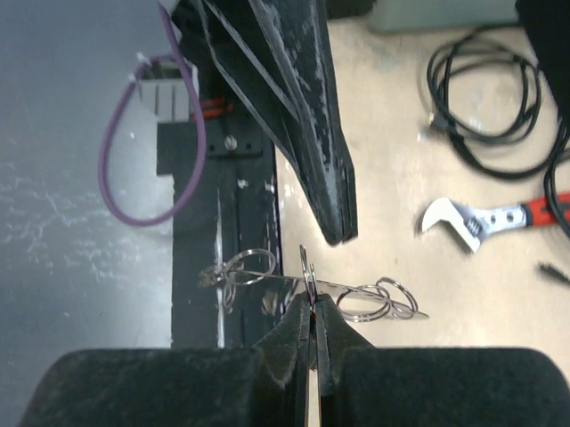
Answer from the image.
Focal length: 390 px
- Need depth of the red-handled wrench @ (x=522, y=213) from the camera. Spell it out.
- forty-one centimetres
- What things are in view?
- An adjustable wrench, black cables, a purple cord, bent metal wire and black gripper parts are in view.
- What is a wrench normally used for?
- Tightening
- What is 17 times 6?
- It is 102
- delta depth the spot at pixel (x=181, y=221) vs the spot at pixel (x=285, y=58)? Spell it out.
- thirty-three centimetres
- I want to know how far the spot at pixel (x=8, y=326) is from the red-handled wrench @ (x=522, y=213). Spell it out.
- fifty-four centimetres
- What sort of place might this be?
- Workshop
